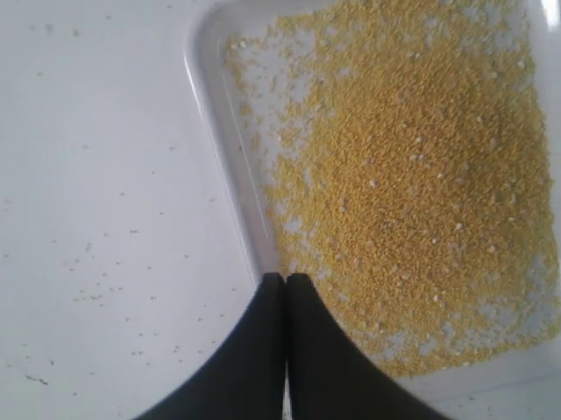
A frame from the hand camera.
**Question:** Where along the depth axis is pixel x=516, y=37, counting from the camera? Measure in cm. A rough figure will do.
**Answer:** Approximately 23 centimeters.

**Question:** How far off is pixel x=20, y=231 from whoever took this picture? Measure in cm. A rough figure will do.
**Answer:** Approximately 25 centimeters.

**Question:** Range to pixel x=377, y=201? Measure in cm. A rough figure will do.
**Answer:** Approximately 24 centimeters.

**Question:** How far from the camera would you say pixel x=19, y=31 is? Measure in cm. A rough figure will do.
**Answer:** Approximately 22 centimeters.

